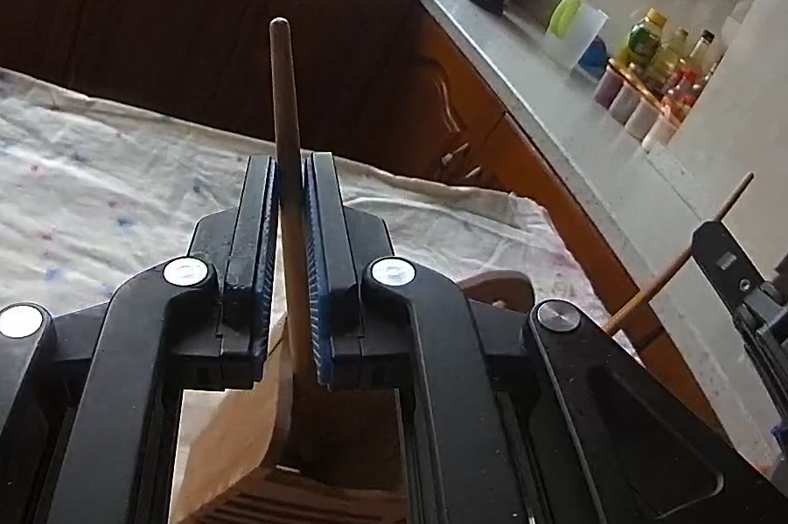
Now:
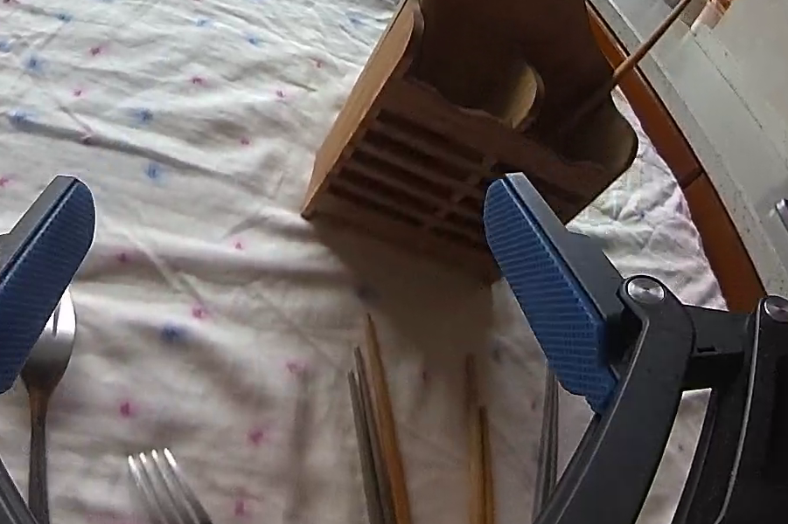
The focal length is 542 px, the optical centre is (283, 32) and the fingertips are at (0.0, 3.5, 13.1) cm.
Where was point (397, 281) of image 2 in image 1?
out of view
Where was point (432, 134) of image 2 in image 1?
[315, 508]
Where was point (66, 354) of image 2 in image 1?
out of view
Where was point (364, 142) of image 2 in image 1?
[230, 506]
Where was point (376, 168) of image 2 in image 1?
[250, 519]
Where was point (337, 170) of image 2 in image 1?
[202, 515]
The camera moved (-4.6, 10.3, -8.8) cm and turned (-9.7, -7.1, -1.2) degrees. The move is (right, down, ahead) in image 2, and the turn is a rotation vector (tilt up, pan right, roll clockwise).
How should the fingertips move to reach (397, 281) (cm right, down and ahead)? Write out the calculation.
Same point in image 1: out of view, so can't triangulate
Depth by eye: about 28.9 cm
Right of the camera: about 6.7 cm
Down from the camera: about 14.7 cm
From the fingertips = (right, down, depth) - fingertips = (6.7, 14.7, 28.9) - (0.0, 3.5, 13.1) = (6.7, 11.2, 15.8) cm
Between the fingers? no
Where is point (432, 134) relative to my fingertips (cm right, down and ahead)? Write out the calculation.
Same point in image 1: (315, 508)
Lens distortion: too large to triangulate
Depth by eye: about 25.6 cm
Right of the camera: about 7.3 cm
Down from the camera: about 5.0 cm
From the fingertips = (right, down, depth) - fingertips = (7.3, 5.0, 25.6) - (0.0, 3.5, 13.1) = (7.3, 1.5, 12.5) cm
Between the fingers? no
